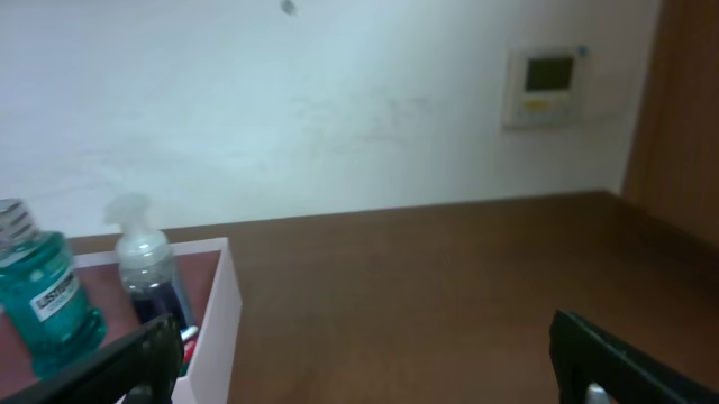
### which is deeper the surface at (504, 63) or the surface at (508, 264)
surface at (504, 63)

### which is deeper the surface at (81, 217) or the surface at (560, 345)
surface at (81, 217)

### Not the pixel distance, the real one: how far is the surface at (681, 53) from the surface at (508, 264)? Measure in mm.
447

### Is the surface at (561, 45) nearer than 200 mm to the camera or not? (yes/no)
No.

